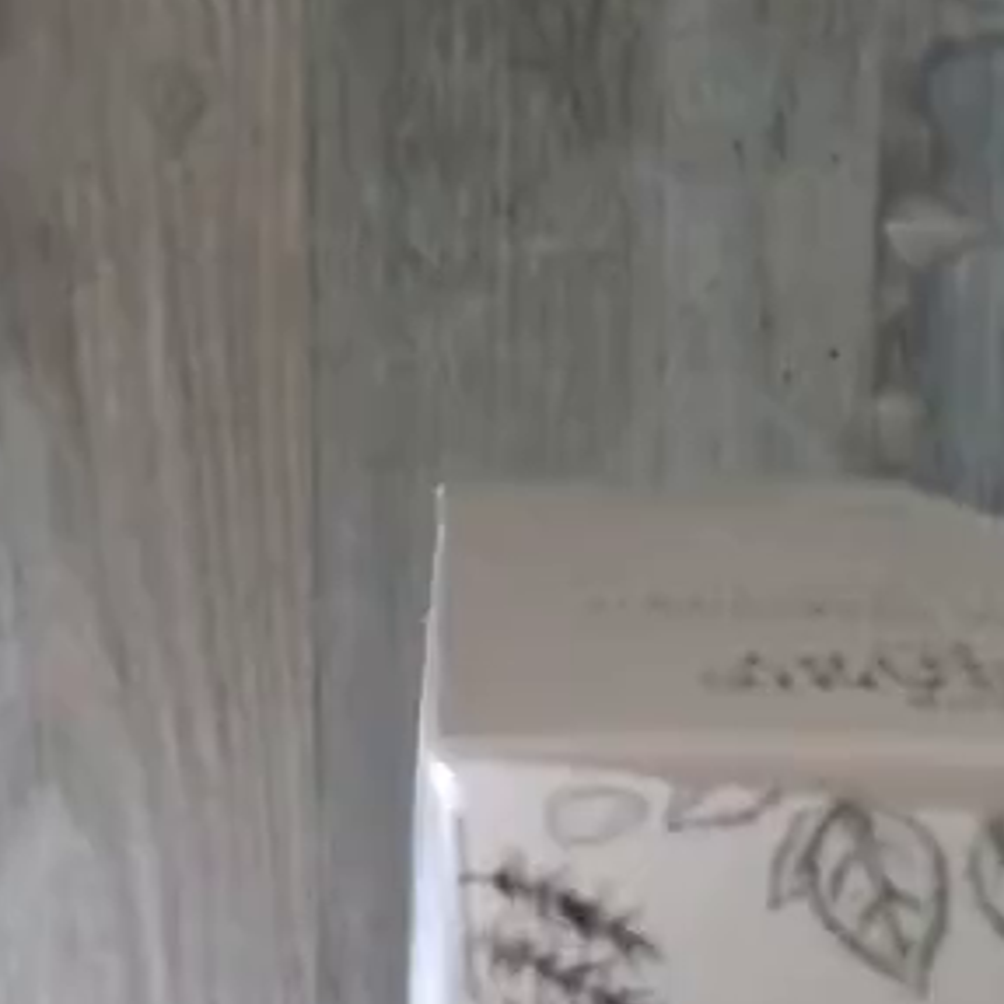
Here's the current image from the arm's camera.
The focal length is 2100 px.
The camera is 533 millimetres above the floor.
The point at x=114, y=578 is 0 millimetres above the floor.
